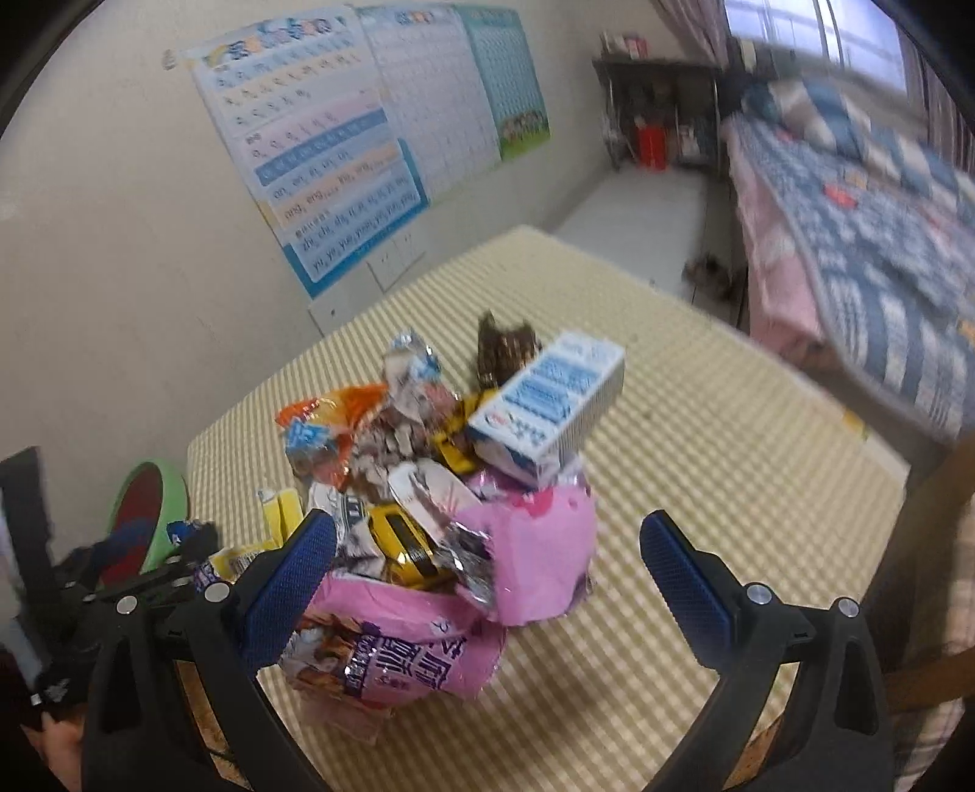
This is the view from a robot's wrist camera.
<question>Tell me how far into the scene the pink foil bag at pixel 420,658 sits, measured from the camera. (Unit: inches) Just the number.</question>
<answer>6.0</answer>
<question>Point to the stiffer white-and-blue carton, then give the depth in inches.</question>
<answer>549,403, 8.8 inches</answer>
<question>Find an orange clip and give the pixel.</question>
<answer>Not in frame.</answer>
